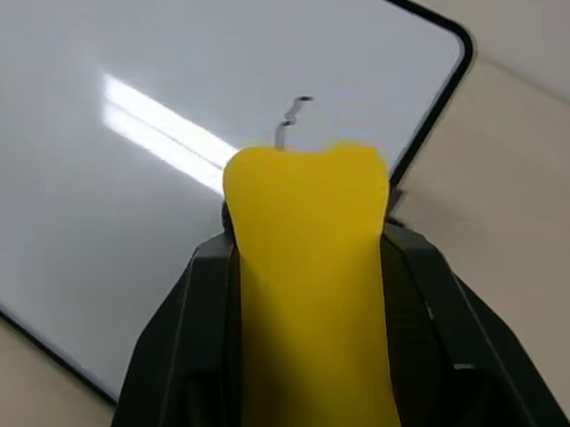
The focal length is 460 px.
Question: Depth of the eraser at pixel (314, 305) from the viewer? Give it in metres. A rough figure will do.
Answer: It's about 0.09 meters away.

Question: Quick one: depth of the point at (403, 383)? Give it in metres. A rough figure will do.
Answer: Looks like 0.08 meters.

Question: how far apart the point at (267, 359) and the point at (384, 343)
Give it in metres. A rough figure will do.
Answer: roughly 0.02 meters

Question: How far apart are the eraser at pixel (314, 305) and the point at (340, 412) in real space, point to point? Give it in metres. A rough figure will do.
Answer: My estimate is 0.02 meters.

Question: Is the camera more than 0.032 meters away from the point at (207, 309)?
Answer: yes

